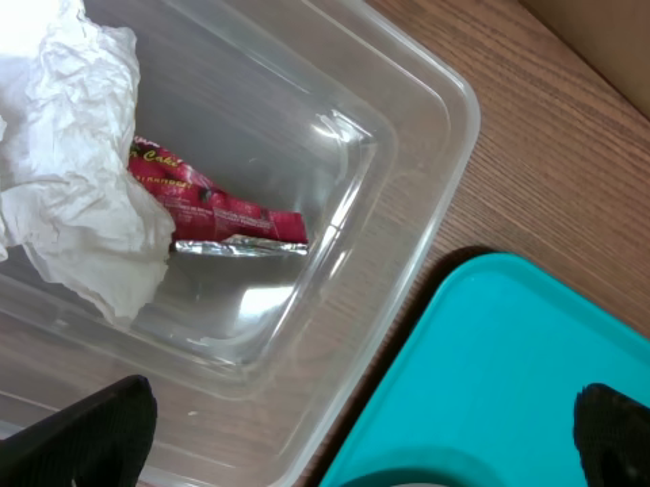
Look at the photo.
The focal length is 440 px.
Query: If this photo were printed mirror-reversed across a two-page spread, which page would the red sauce packet @ (x=225, y=227) be on, right or left?
Options: right | left
Result: right
Query: Looking at this photo directly, which side of the picture is the teal tray @ (x=466, y=420) on, right or left?
Options: right | left
Result: right
Query: Would a small pan to the right move the teal tray @ (x=466, y=420) closer to the edge of the picture?
Options: no | yes
Result: no
